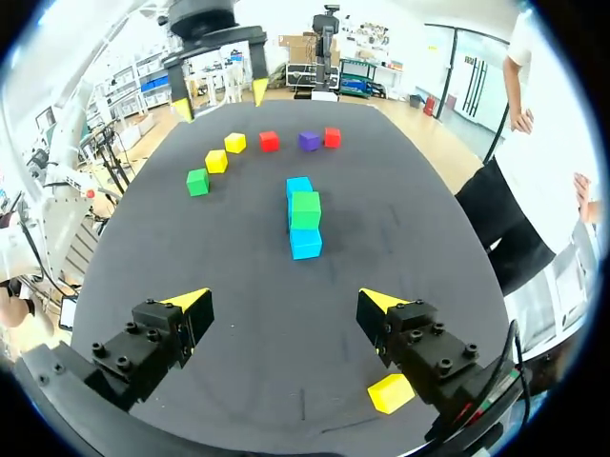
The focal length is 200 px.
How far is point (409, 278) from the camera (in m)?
0.210
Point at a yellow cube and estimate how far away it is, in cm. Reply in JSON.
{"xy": [235, 140], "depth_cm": 35.5}
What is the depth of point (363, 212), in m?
0.277
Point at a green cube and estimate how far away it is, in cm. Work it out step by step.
Pixel: (306, 213)
Endpoints: (305, 191), (305, 228)
Apparent size = 228 - 191 = 37 px
True size ≈ 4.0 cm
Distance = focal length * true size / apparent size = 200 * 4.0 / 37 = 21.6 cm
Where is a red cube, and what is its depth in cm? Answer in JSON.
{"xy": [270, 140], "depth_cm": 36.1}
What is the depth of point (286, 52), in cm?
280.6
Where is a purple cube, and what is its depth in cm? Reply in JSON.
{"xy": [310, 142], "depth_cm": 36.3}
